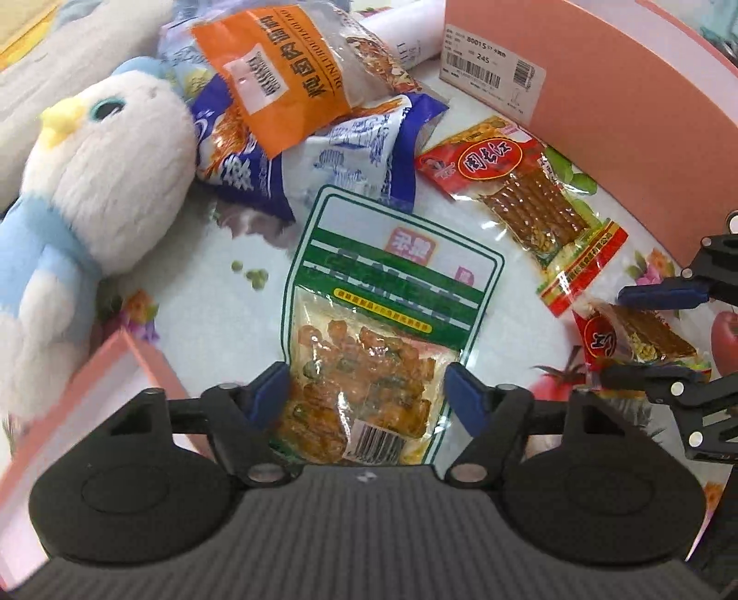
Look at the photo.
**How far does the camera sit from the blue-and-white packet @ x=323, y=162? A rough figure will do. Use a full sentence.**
Relative to the camera, the blue-and-white packet @ x=323, y=162 sits at a depth of 17 cm.

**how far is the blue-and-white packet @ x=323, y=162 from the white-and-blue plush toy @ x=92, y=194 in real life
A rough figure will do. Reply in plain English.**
Straight-line distance, the white-and-blue plush toy @ x=92, y=194 to the blue-and-white packet @ x=323, y=162: 12 cm.

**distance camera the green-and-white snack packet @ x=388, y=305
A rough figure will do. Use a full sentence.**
The scene depth at the green-and-white snack packet @ x=388, y=305 is 17 cm.

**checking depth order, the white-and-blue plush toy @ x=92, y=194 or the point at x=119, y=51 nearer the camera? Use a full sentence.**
Of the white-and-blue plush toy @ x=92, y=194 and the point at x=119, y=51, the one in front from the camera's view is the white-and-blue plush toy @ x=92, y=194.

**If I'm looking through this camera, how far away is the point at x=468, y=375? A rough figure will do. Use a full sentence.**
The estimated depth of the point at x=468, y=375 from the camera is 13 cm.

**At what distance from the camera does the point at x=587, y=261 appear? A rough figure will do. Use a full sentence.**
Seen from the camera, the point at x=587, y=261 lies at a depth of 19 cm.

